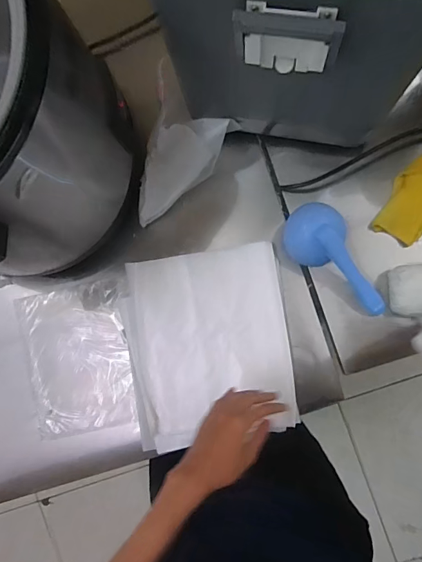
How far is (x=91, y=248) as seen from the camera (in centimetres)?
68.0

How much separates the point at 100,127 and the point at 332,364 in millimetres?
506

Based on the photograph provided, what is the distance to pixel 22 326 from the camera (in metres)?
0.723

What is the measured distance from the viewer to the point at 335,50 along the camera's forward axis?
411 millimetres

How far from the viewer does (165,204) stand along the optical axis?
0.684 m

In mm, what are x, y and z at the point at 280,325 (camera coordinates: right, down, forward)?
(114, 76, 644)

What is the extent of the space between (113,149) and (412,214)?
18.73 inches

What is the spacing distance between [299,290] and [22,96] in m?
0.462

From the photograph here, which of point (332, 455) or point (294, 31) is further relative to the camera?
point (332, 455)

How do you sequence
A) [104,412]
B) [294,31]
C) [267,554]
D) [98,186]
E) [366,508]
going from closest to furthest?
[294,31] < [267,554] < [98,186] < [104,412] < [366,508]

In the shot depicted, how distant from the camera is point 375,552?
141.3 cm

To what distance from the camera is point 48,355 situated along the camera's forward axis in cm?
71.5

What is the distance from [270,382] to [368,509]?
1146 millimetres

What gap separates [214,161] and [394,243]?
0.321 meters

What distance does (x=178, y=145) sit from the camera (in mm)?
654

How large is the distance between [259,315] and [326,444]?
3.432 feet

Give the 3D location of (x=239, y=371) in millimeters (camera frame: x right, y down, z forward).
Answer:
(48, 154, 649)

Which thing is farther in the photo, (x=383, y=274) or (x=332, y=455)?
(x=332, y=455)

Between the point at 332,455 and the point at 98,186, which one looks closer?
the point at 98,186

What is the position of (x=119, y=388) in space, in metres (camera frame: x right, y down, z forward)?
(-0.163, 0.194, 0.686)

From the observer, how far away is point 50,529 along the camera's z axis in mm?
1637

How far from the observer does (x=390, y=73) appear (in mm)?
491

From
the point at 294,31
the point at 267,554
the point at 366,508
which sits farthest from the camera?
the point at 366,508
